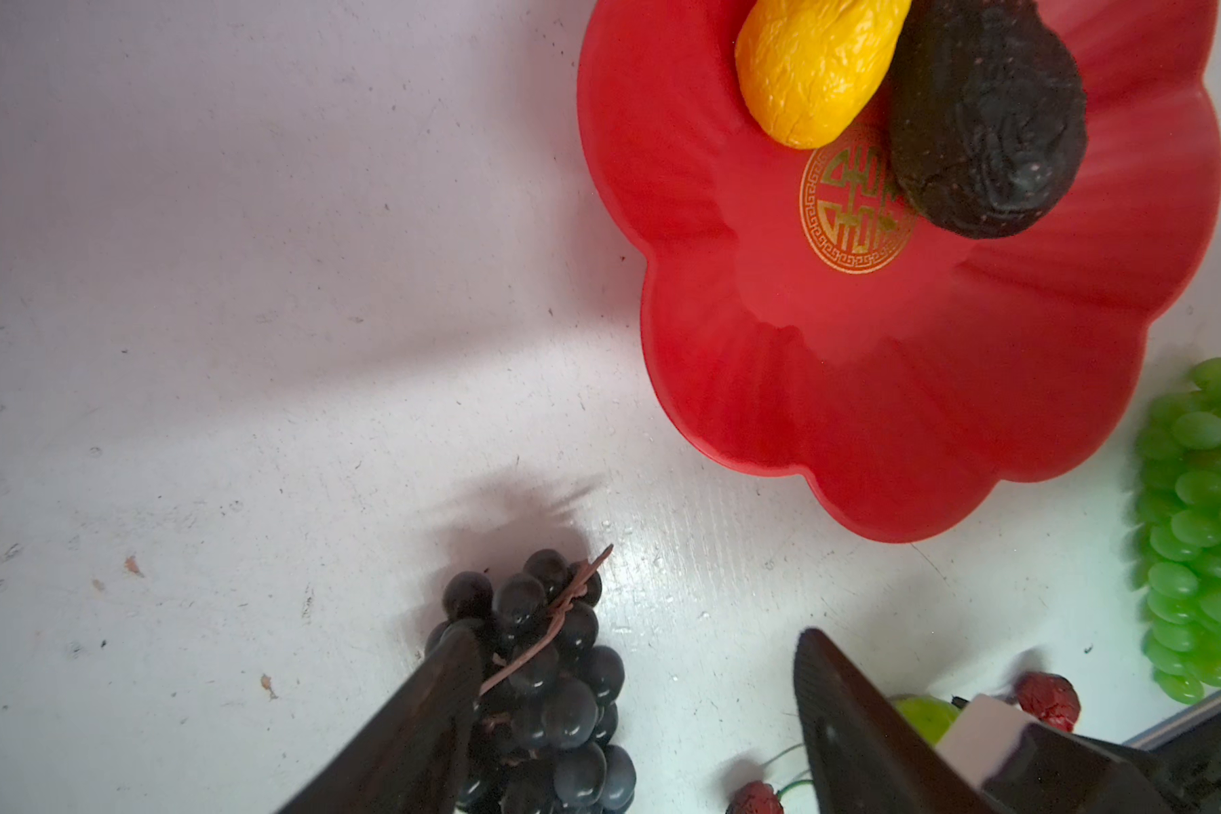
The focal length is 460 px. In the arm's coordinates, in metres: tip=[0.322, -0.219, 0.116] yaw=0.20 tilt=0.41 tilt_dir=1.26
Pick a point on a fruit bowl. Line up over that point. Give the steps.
Fruit bowl: at (905, 363)
Spot straight below the gripper: (578, 500)
Gap right in the picture ≈ 0.153 m
Gap up in the picture ≈ 0.054 m
Picture right, in the arm's axes = (cos(yaw), sin(yaw)) = (cos(0.20), sin(0.20)) = (0.980, 0.199)
Picture up, in the arm's axes = (-sin(yaw), cos(yaw)) = (-0.199, 0.980)
Move = gap right × picture right + gap up × picture up = 0.153 × (0.980, 0.199) + 0.054 × (-0.199, 0.980) = (0.139, 0.083) m
New position = tip + move = (0.322, -0.219) + (0.139, 0.083) = (0.461, -0.136) m
Distance to move = √(0.139² + 0.083²) = 0.162 m
Lined up to begin with (within 0.02 m)? 0.162 ≥ 0.02, so no
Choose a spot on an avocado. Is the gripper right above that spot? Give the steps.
Avocado: at (986, 106)
Spot straight below the gripper: (578, 500)
Gap right in the picture ≈ 0.137 m
Gap up in the picture ≈ 0.138 m
Picture right, in the arm's axes = (cos(yaw), sin(yaw)) = (cos(0.20), sin(0.20)) = (0.980, 0.199)
Picture up, in the arm's axes = (-sin(yaw), cos(yaw)) = (-0.199, 0.980)
Move = gap right × picture right + gap up × picture up = 0.137 × (0.980, 0.199) + 0.138 × (-0.199, 0.980) = (0.107, 0.163) m
New position = tip + move = (0.322, -0.219) + (0.107, 0.163) = (0.429, -0.056) m
Distance to move = √(0.107² + 0.163²) = 0.195 m
Lined up (within 0.02 m)? 0.195 ≥ 0.02, so no
